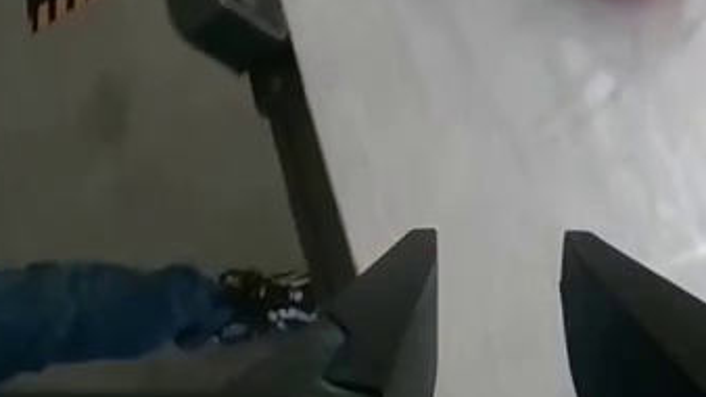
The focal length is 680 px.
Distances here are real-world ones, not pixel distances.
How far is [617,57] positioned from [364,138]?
10.0 centimetres

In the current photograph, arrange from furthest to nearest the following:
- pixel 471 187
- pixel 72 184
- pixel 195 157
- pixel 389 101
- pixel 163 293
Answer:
1. pixel 72 184
2. pixel 195 157
3. pixel 163 293
4. pixel 389 101
5. pixel 471 187

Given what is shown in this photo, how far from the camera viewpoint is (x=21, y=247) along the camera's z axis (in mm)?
1574

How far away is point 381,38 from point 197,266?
1.116m

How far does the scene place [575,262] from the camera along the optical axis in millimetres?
94

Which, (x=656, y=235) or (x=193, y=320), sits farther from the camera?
(x=193, y=320)

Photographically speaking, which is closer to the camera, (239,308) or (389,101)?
(389,101)

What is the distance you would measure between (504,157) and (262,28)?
11.6 centimetres

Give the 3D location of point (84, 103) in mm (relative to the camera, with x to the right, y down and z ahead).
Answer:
(-602, -220, 1614)

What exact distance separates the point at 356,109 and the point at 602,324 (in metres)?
0.198

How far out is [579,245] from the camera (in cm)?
9.9

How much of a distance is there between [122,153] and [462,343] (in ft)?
4.576

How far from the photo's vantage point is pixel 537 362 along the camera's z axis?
0.707 feet

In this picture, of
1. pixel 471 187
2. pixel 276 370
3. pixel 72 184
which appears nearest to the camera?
pixel 276 370

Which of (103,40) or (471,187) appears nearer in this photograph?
(471,187)

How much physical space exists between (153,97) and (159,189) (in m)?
0.218

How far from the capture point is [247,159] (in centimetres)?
134.6

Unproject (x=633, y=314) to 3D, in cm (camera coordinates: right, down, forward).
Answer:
(3.2, 1.3, 7.4)

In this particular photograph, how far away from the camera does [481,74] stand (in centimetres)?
25.1

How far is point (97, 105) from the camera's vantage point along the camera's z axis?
1593 mm

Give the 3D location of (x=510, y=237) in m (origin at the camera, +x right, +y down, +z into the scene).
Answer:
(0.054, 0.013, 0.230)

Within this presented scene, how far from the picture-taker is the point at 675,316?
0.073 metres

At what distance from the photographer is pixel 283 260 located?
4.093 feet
